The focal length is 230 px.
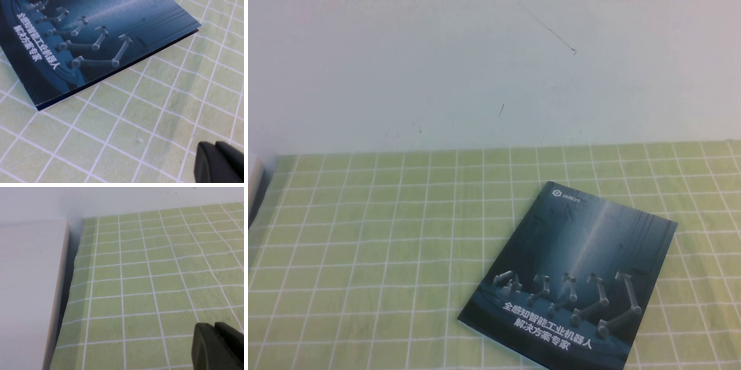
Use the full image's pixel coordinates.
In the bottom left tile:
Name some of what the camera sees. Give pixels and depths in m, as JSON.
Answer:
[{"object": "flat white panel", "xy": [30, 294], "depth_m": 0.383}]

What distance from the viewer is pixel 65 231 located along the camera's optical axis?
1.782ft

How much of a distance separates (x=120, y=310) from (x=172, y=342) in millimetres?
89

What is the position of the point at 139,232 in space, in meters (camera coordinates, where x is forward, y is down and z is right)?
(0.512, -0.109, 0.042)

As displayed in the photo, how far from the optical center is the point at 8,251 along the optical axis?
0.49 metres

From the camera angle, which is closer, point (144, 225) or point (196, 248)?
point (196, 248)

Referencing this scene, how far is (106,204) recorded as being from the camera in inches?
22.10

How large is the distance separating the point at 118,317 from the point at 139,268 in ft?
0.37

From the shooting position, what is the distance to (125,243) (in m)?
0.48

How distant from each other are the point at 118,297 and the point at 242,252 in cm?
24.5

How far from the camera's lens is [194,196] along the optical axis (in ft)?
1.85

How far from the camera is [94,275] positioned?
41.2cm

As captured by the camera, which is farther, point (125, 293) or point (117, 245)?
point (117, 245)

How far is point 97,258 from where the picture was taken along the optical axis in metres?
0.45

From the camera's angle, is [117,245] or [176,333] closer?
[176,333]

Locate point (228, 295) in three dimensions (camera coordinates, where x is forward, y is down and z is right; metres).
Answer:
(0.344, 0.021, 0.160)

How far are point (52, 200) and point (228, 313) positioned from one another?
445 millimetres

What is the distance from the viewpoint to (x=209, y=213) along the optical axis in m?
0.55
